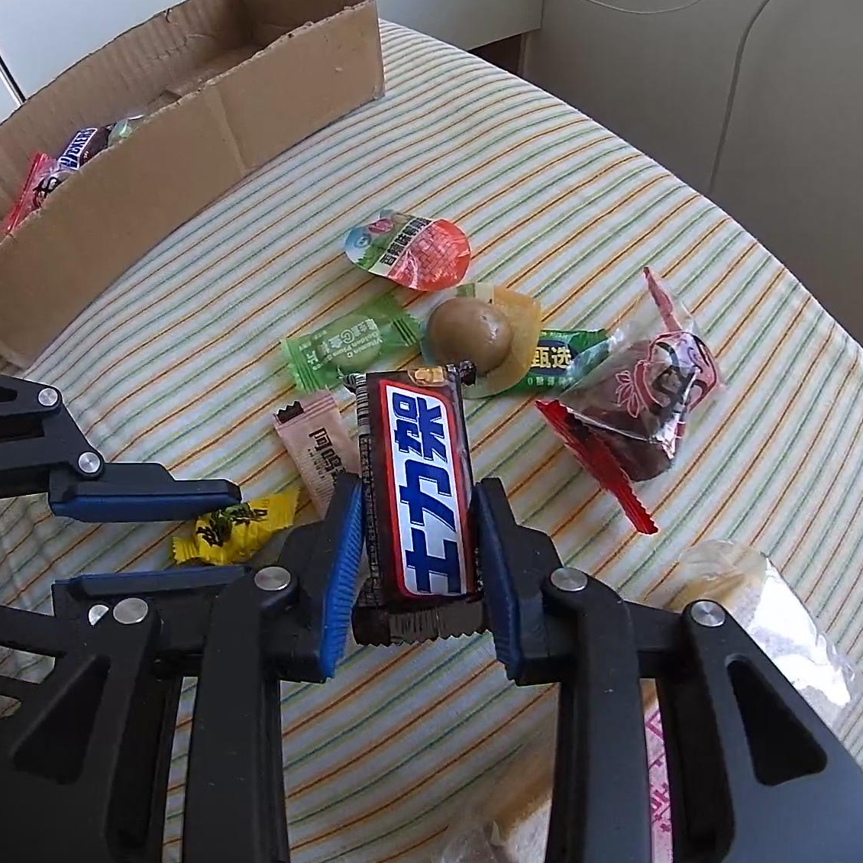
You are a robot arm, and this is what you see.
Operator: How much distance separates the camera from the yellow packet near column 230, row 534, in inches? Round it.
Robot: 5
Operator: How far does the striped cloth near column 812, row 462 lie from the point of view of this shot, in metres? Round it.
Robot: 0.13
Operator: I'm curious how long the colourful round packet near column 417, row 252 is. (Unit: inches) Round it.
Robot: 2
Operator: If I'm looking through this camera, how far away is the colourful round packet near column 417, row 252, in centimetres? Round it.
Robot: 16
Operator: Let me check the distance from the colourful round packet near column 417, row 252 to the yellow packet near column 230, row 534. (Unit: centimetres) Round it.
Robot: 11
